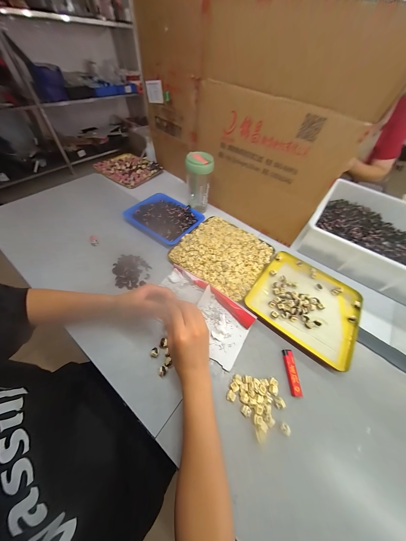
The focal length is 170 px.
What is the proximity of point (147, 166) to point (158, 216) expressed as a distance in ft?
1.17

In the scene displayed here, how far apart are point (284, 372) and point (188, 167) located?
0.56 meters

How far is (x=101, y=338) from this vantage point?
0.34 meters

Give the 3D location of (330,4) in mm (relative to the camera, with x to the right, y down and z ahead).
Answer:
(212, -444, 284)

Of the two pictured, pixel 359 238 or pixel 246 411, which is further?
pixel 359 238

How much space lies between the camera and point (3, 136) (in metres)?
1.49

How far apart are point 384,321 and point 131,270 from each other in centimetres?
64.3

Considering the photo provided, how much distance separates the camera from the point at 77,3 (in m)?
1.33

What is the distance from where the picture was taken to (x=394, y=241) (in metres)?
0.56

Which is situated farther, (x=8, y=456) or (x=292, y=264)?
(x=292, y=264)

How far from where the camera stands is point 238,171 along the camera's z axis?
527mm

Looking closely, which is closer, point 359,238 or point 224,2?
point 224,2

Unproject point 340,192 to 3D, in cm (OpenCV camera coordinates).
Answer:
(49.5, -27.9, 61.2)

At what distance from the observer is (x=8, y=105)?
1346 mm

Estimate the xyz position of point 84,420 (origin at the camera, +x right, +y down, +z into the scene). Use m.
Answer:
(-0.200, 0.253, 0.287)

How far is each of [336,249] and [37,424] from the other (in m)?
0.71

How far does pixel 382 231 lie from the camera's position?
22.86 inches

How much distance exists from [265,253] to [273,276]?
71mm

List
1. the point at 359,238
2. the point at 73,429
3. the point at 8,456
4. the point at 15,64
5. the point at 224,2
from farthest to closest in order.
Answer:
the point at 15,64 > the point at 359,238 > the point at 224,2 > the point at 73,429 > the point at 8,456

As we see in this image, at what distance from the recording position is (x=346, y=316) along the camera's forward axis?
1.346 ft

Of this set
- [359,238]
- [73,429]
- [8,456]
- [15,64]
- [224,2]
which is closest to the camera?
[8,456]

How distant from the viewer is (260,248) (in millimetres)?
499

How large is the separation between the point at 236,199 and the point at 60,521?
69.7cm
